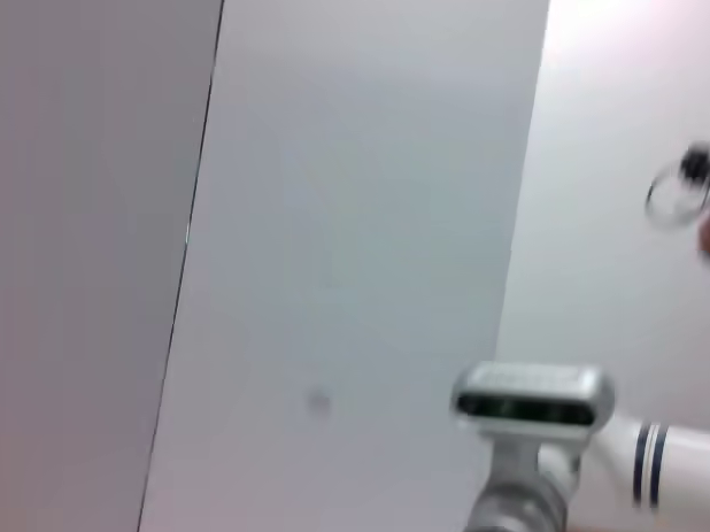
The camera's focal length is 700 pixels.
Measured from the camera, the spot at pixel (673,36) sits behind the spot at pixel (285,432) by 0.812 metres.
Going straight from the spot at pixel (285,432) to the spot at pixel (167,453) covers 0.152 metres.
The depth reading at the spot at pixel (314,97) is 0.898 metres.
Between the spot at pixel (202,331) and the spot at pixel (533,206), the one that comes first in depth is the spot at pixel (202,331).
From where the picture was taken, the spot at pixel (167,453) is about 0.875 metres away.
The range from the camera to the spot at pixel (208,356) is 0.885 metres.
